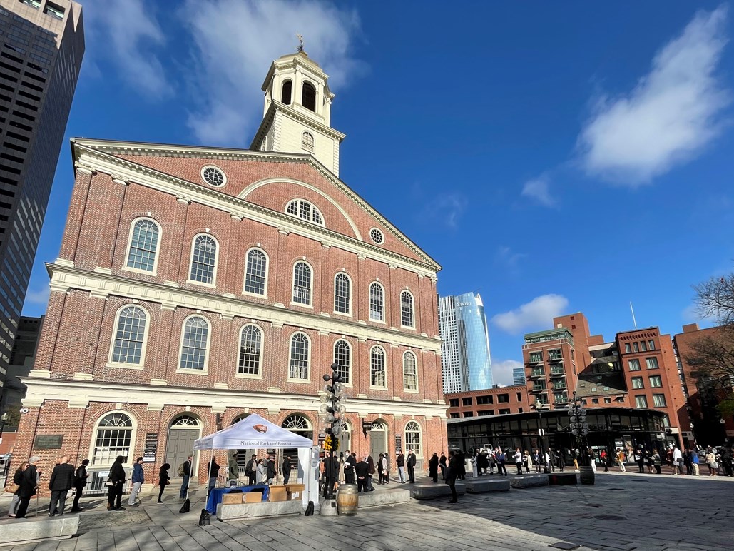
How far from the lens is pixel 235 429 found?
48.4 feet

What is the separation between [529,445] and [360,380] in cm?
2841

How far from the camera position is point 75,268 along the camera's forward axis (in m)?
20.2

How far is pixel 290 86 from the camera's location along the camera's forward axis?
3827cm

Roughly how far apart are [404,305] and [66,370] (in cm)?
2199

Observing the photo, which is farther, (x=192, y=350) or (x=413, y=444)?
(x=413, y=444)

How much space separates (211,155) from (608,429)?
44005mm

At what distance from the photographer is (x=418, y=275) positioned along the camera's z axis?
118 ft

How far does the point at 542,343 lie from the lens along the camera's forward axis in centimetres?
7355

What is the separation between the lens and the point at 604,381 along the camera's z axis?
7114cm

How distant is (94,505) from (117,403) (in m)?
5.15

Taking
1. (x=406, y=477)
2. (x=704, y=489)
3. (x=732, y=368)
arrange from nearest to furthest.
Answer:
(x=704, y=489) → (x=406, y=477) → (x=732, y=368)

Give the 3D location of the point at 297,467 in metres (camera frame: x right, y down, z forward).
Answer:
(-4.06, 11.15, 25.05)

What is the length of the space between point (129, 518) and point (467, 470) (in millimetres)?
28438

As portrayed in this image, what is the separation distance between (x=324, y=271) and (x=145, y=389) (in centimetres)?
1299

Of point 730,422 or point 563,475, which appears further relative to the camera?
point 730,422

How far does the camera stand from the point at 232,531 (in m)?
11.0

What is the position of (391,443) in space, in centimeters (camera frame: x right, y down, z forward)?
(167, 1125, 2882)

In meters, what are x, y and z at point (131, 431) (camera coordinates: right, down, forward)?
(-10.91, 7.22, 20.13)

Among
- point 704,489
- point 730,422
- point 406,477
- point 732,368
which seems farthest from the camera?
point 730,422

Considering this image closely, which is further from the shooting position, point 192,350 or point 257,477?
point 192,350

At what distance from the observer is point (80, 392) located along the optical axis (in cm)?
1910

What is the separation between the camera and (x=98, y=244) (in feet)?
70.0
